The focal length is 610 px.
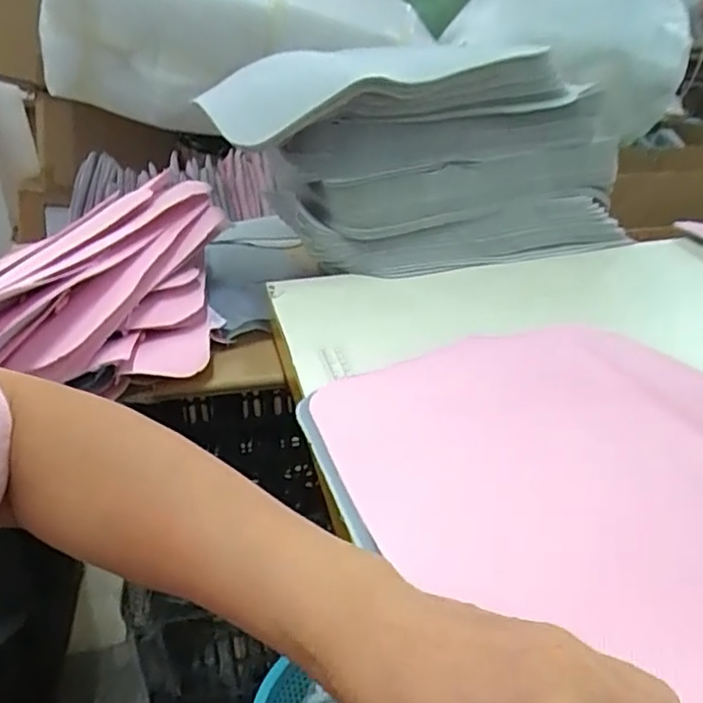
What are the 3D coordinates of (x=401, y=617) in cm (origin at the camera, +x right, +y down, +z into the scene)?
(1.6, 8.7, 20.1)

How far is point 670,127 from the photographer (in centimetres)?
203.5

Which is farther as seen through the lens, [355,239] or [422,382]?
[355,239]

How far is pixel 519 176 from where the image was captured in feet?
2.166

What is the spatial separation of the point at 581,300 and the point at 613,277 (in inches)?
1.54

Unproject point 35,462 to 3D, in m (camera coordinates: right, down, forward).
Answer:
(-0.127, 0.045, 0.246)

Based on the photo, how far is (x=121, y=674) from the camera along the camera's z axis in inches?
41.13

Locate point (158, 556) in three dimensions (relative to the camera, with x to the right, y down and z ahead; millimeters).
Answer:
(-71, 76, 226)

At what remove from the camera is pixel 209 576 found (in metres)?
0.219

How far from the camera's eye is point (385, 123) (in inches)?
25.19

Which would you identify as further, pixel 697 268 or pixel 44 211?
pixel 44 211

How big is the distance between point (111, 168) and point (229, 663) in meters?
1.137

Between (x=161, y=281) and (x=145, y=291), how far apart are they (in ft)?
0.069

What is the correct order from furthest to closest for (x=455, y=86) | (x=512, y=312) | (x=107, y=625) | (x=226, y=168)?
(x=226, y=168), (x=107, y=625), (x=512, y=312), (x=455, y=86)

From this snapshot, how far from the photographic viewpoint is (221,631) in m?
0.778

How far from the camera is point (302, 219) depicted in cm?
64.6

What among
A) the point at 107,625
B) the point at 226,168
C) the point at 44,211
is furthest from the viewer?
the point at 44,211

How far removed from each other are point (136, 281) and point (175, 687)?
548mm

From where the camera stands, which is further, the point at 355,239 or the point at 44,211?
the point at 44,211

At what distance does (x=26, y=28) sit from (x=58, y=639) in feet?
5.200

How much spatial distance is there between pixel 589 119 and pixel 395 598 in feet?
2.109

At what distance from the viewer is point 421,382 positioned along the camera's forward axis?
1.415 feet

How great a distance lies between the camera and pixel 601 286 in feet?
2.120
